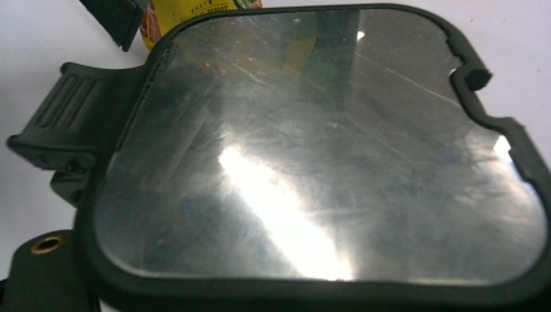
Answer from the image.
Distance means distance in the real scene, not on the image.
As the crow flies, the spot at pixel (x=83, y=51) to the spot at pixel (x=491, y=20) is 13 in.
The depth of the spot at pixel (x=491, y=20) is 9 in.
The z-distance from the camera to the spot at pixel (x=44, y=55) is 9 in.
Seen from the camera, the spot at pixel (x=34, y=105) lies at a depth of 7 in.
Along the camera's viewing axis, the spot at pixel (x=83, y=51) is 9 in out.
